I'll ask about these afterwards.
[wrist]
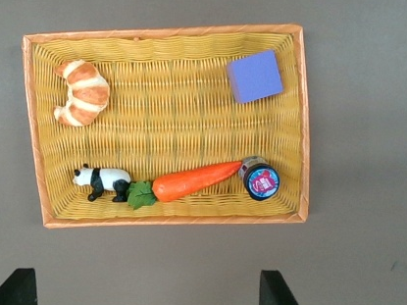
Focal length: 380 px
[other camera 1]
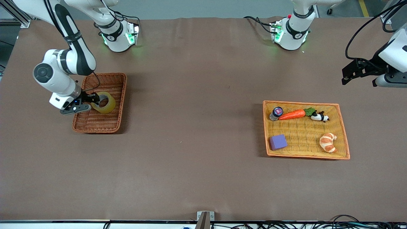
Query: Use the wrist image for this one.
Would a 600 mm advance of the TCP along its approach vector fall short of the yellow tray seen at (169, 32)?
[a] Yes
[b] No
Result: [b]
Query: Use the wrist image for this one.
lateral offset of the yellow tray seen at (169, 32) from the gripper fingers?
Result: right: 6 mm
